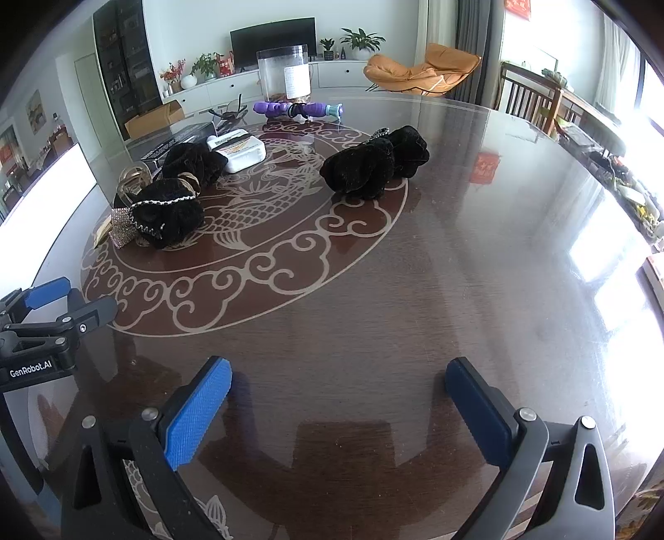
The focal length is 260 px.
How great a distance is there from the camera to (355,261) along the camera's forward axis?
160 mm

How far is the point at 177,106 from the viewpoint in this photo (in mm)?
2091

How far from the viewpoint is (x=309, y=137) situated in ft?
0.92

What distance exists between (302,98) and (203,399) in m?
0.45

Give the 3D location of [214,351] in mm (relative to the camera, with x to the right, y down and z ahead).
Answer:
(-67, 37, 127)

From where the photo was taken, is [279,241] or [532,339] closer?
[532,339]

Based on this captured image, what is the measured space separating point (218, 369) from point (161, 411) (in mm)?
38

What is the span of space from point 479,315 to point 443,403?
5.8 cm

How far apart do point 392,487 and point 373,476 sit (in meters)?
0.01

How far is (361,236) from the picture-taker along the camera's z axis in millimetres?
173

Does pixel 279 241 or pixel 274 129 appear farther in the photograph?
pixel 274 129

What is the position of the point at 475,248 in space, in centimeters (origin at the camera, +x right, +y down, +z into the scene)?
(10.2, -2.6, 16.6)

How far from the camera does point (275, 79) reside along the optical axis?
12.45 inches

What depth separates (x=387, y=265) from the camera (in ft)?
0.52

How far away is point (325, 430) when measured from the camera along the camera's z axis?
10.4 cm

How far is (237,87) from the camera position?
2.17m

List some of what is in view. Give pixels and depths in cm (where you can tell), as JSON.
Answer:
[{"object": "clear jar", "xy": [286, 77]}, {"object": "round dark table", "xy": [477, 249], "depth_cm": 16.5}, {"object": "purple toy", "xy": [297, 110], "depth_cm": 31.0}, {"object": "white pack", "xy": [241, 150], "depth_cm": 23.0}]

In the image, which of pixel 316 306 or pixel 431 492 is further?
pixel 316 306
